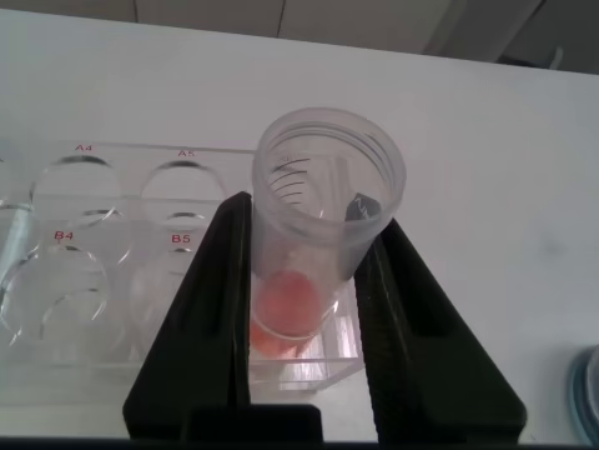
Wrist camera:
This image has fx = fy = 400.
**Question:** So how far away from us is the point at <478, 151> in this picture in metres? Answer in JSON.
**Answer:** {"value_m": 0.282}

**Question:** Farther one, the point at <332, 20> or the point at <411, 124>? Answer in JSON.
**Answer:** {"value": "point at <332, 20>"}

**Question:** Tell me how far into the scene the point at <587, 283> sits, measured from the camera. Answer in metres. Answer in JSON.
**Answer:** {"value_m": 0.247}

